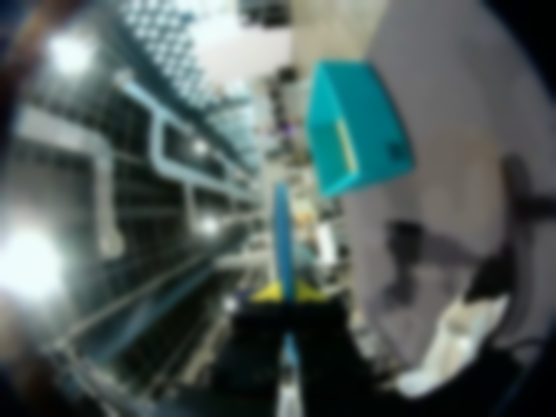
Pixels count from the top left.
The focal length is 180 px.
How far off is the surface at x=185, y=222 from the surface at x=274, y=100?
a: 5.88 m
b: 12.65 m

a

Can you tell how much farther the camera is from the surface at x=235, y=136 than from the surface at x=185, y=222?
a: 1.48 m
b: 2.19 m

a

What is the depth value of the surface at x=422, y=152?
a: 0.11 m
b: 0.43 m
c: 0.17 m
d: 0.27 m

d

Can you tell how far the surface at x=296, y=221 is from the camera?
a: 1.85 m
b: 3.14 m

b

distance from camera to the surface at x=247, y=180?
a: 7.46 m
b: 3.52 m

a

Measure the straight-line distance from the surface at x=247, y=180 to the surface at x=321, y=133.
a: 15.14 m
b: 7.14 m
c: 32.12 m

b

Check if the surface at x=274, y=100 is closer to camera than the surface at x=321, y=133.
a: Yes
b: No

b

